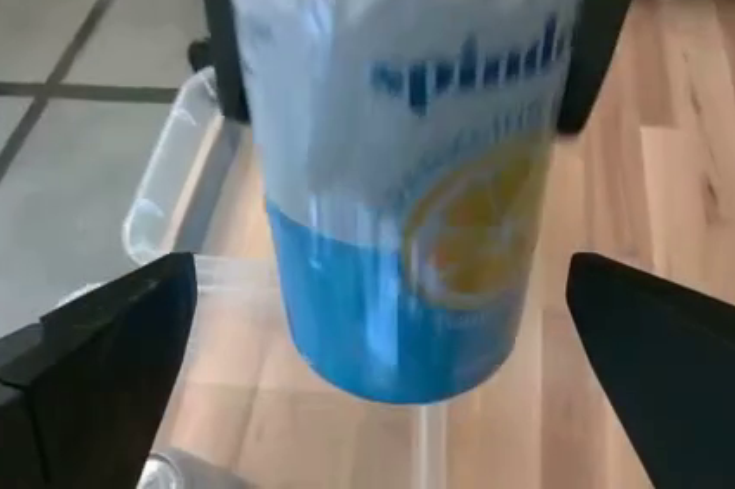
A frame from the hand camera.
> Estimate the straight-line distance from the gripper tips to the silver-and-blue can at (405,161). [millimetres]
25 mm
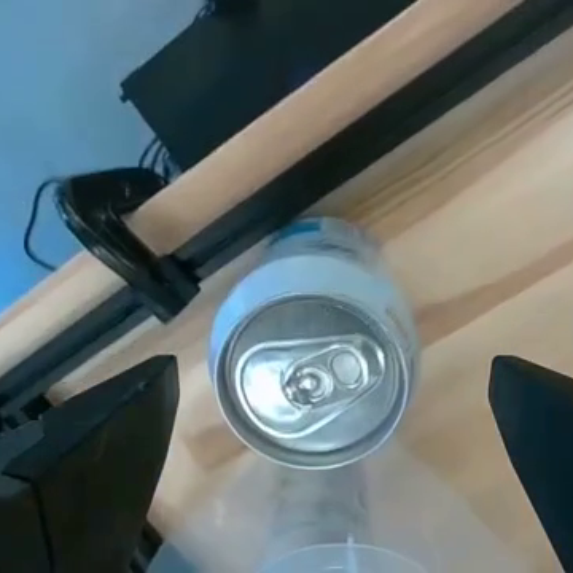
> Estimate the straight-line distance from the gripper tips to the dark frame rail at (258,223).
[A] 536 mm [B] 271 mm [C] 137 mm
C
